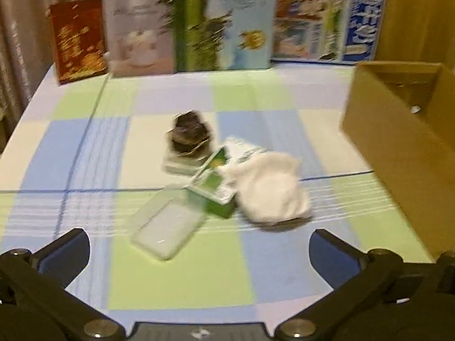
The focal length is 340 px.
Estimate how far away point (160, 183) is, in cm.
44.2
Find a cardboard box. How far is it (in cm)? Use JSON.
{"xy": [448, 156], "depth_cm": 29.7}
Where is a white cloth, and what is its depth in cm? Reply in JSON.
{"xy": [270, 197], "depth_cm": 36.8}
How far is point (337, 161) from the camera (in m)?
0.479
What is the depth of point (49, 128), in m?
0.530
